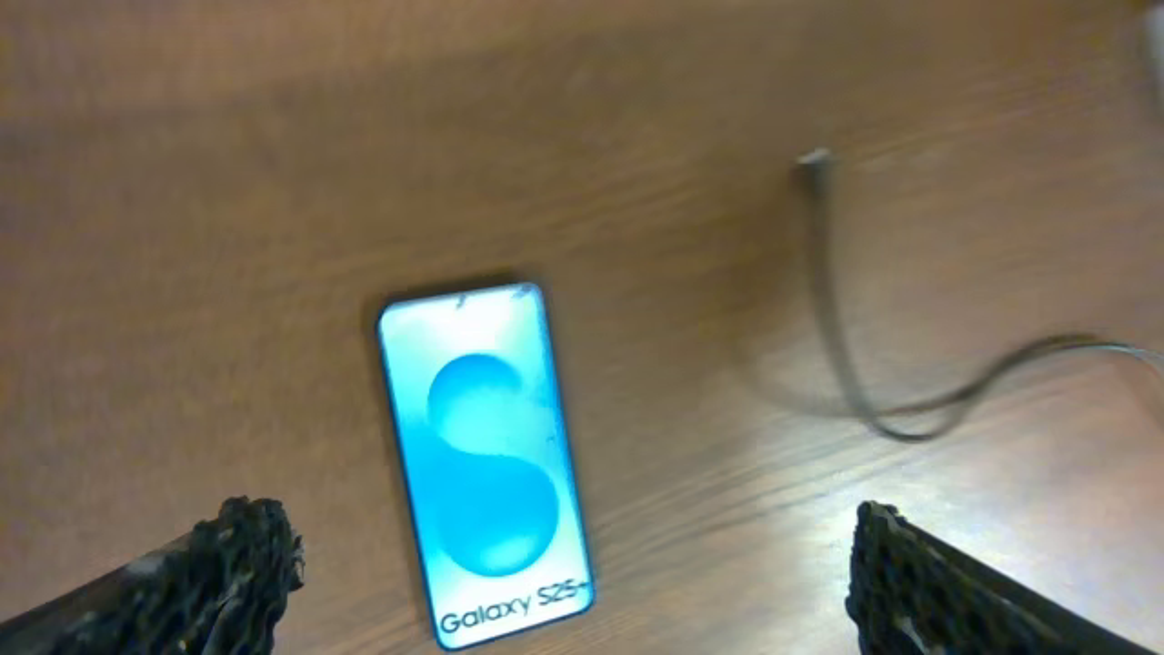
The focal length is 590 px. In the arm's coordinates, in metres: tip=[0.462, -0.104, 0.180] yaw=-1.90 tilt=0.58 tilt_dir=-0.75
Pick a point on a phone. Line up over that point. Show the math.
Phone: pixel (475, 397)
Spot straight below the gripper: (478, 425)
Gap right in the image ≈ -0.001 m
Gap up in the image ≈ 0.013 m
Image right, in the arm's axes = (cos(yaw), sin(yaw)) = (cos(-1.90), sin(-1.90)) = (-0.323, -0.946)
Image up, in the arm's axes = (-sin(yaw), cos(yaw)) = (0.946, -0.323)
Move = gap right · image right + gap up · image up = -0.001 · (-0.323, -0.946) + 0.013 · (0.946, -0.323) = (0.013, -0.003) m
New position = tip + move = (0.462, -0.104) + (0.013, -0.003) = (0.475, -0.107) m
Length of the move = √(0.013² + (-0.003)²) = 0.013 m
Lined up already (within 0.02 m)? 0.013 < 0.02, so yes
